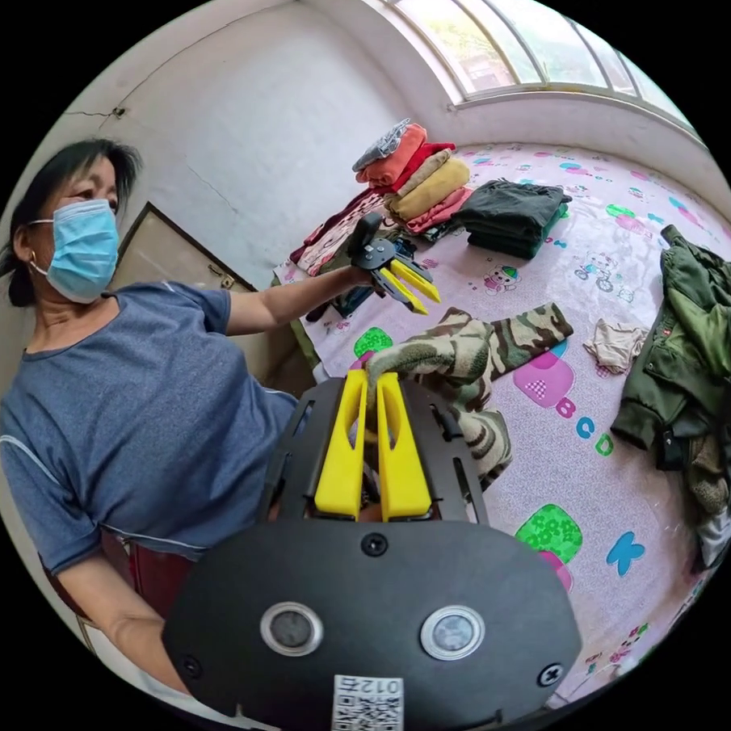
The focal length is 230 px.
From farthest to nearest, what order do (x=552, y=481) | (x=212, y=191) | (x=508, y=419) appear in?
(x=212, y=191) → (x=508, y=419) → (x=552, y=481)

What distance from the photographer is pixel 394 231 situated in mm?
937

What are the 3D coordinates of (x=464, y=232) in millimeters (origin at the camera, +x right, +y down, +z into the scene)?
(475, -643, 919)

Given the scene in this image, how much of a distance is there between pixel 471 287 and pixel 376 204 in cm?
143.2

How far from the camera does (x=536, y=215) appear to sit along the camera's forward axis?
1.627 ft

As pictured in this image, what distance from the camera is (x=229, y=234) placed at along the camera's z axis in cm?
175.8

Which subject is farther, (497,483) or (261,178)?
(261,178)

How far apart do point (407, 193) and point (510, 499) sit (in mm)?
1212

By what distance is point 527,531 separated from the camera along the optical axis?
334 mm

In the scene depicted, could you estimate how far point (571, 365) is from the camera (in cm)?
44.3

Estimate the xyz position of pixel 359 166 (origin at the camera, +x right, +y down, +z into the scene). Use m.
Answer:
(-0.037, -0.967, 0.855)

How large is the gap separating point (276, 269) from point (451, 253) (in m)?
1.898

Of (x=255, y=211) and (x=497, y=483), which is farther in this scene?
(x=255, y=211)

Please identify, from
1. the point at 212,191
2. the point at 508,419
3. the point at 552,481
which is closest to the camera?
the point at 552,481

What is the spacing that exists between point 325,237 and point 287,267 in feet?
1.666

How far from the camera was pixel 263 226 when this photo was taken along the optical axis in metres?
1.866

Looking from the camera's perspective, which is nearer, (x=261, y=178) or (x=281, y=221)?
(x=261, y=178)

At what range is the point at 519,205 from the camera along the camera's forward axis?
54.4cm

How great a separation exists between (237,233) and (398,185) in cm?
175.0

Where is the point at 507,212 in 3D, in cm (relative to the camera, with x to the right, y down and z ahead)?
(47.5, -51.8, 56.7)

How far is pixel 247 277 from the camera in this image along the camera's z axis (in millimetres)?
2103

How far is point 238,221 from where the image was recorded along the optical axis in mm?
1722

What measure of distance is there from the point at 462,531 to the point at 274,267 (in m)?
2.590
